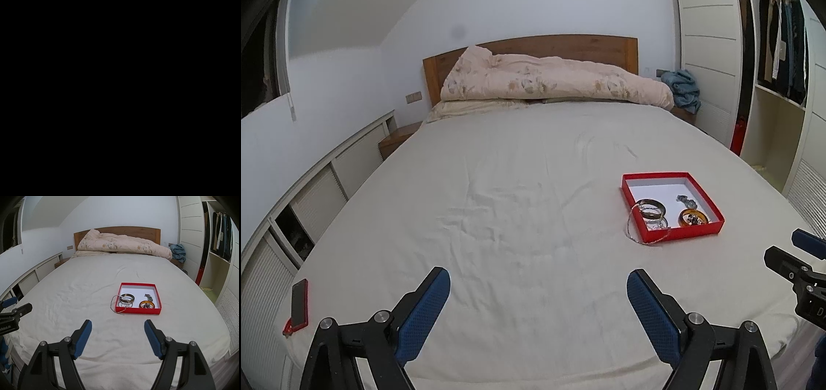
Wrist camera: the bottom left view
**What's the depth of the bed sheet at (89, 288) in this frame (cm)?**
Roughly 58.0 centimeters.

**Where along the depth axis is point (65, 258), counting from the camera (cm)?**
Close to 189.1 centimeters.

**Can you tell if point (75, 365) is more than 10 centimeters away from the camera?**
yes

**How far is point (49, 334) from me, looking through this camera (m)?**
Point (49, 334) sits about 0.304 meters away.

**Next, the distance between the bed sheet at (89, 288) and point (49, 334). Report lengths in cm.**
About 37.7 centimeters, straight-line.

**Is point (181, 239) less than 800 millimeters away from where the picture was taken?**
no

